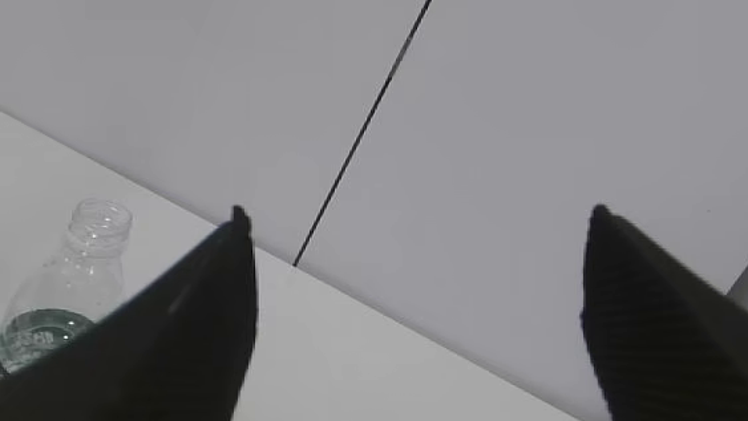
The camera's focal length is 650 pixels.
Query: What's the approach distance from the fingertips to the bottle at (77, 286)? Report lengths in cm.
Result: 19.5cm
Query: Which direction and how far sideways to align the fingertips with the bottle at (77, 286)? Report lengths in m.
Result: left by 0.184m
